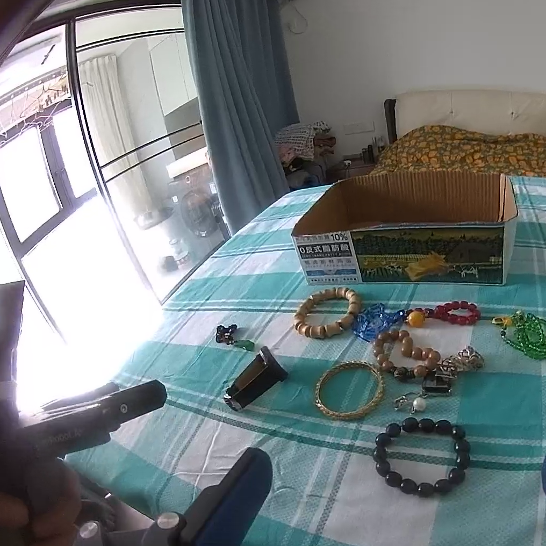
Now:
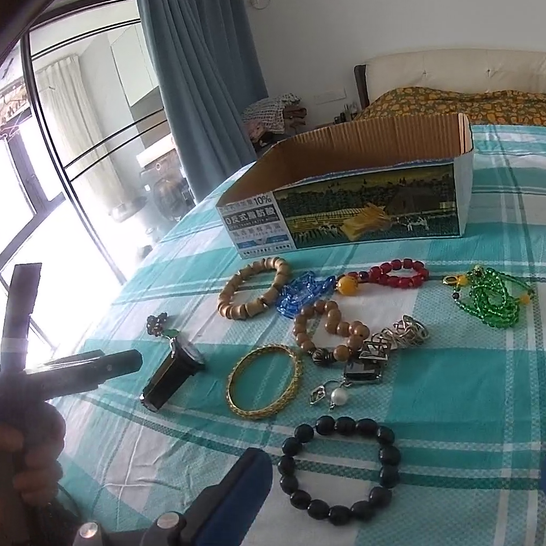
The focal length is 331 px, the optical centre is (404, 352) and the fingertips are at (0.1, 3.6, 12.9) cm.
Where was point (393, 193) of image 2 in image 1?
[453, 245]
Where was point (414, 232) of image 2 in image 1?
[466, 278]
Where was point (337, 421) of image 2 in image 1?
[420, 422]
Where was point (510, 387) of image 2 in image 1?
[545, 401]
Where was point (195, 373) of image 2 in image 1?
[281, 380]
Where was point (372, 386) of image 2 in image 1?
[443, 397]
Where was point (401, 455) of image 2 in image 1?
[470, 447]
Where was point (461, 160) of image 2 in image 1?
[509, 224]
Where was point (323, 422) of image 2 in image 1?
[408, 422]
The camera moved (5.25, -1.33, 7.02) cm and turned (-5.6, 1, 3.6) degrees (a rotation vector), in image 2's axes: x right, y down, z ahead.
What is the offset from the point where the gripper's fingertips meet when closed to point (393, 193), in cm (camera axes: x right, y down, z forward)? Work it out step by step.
In image 1: (453, 245)
Lens distortion: too large to triangulate
Depth ~ 28.5 cm
Right of the camera ~ -1.1 cm
Down from the camera ~ -14.9 cm
From the fingertips = (right, down, depth) - fingertips = (-1.1, -14.9, 28.5) - (0.1, 3.6, 12.9) = (-1.2, -18.5, 15.6) cm
Would closing now pinch that exact spot? no
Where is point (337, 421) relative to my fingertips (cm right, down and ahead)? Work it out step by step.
In image 1: (420, 422)
Lens distortion: small
Corrected for the turn = (420, 422) rotated by (5.6, -1, -3.6) degrees = (417, 388)
Shift in x = 417 - 337 = 80 px
Pixels from centre = 417 - 404 = 13 px
Depth = (focal length * move right - pixels from centre * move ahead) / shift = (331 * 5.25 - 13 * 7.02) / 80 = (1737.75 - 91.26) / 80 = 1646.49 / 80 = 20.6 cm
Right of the camera ~ -4.3 cm
Down from the camera ~ 4.5 cm
From the fingertips = (right, down, depth) - fingertips = (-4.3, 4.5, 20.6) - (0.1, 3.6, 12.9) = (-4.4, 0.9, 7.7) cm
Would closing now pinch that exact spot? no
